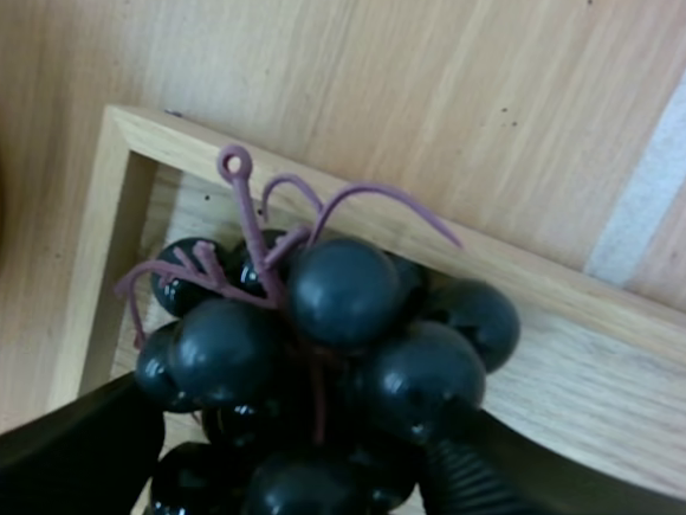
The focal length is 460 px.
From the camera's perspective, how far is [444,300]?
0.296 feet

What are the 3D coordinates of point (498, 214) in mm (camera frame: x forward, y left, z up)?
(120, -40, 11)

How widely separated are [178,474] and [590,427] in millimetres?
104

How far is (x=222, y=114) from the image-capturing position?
124 mm

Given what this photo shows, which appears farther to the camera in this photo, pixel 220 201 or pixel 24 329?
pixel 24 329

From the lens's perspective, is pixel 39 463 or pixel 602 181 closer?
pixel 39 463

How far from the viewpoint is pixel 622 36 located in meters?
0.105

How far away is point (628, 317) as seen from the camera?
0.098 meters

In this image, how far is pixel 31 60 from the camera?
129 millimetres

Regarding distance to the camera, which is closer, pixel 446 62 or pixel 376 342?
pixel 376 342

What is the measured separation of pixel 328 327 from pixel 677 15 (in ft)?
0.344

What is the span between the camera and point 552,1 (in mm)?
106

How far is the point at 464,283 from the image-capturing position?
0.093 meters

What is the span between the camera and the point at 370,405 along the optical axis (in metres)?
0.078

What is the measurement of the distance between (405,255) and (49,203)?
112 mm

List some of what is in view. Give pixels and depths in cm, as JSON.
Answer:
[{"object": "grapes", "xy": [341, 294], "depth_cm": 7.3}]

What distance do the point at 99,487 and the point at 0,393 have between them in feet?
0.355

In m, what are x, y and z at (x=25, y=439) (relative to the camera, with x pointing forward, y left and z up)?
(0.074, 0.052, -0.030)
